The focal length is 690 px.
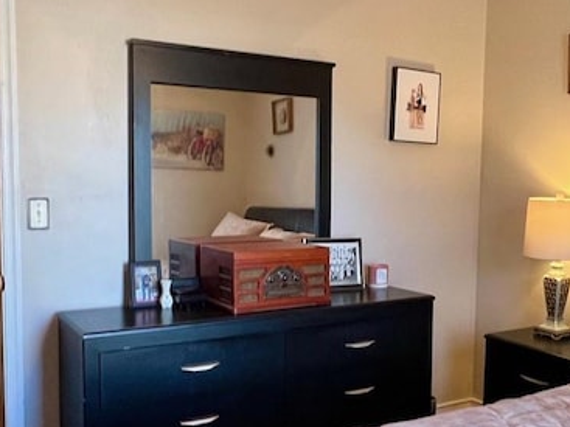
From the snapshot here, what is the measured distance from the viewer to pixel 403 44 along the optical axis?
3.60m

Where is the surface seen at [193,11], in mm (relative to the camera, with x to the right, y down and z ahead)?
(-382, -851, 3039)

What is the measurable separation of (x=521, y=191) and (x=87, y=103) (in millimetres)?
2221

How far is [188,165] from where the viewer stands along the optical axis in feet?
9.97

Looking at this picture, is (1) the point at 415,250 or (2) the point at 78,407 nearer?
(2) the point at 78,407

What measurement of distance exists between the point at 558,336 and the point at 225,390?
160 centimetres

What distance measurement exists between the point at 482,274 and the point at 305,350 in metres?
1.52

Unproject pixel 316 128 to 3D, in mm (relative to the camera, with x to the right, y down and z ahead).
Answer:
(154, -409, 3375)

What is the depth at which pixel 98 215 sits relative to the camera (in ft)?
9.49

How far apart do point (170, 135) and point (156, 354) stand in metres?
0.97

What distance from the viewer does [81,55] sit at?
2.84 meters

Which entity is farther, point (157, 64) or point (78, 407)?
point (157, 64)

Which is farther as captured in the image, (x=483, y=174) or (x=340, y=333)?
(x=483, y=174)

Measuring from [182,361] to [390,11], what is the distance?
6.78 feet

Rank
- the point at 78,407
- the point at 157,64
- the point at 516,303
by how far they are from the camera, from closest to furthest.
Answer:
the point at 78,407 < the point at 157,64 < the point at 516,303

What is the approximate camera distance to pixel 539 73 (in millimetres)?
3552

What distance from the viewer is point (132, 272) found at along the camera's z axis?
288cm

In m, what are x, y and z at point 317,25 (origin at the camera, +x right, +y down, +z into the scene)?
(0.16, -0.89, 3.35)

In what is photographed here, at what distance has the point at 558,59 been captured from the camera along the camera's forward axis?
3.46m

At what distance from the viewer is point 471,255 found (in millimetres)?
3914

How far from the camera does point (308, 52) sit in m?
3.33

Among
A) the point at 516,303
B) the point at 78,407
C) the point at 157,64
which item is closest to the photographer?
the point at 78,407

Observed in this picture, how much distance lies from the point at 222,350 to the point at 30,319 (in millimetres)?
772
